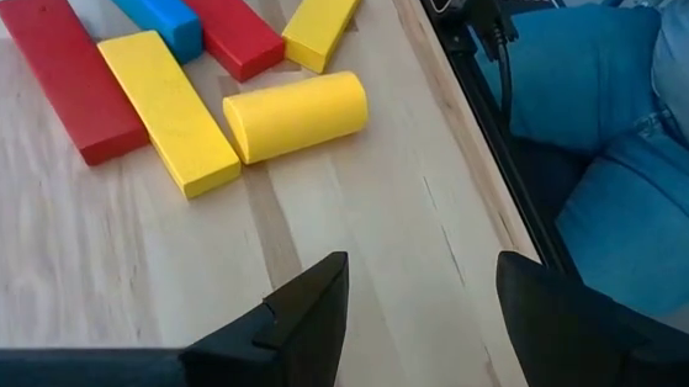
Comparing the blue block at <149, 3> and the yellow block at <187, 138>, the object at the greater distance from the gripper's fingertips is the blue block.
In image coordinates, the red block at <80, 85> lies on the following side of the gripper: left.
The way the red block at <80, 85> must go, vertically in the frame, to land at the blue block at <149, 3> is up.
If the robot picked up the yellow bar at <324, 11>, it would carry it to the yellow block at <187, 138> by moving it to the left in the frame.
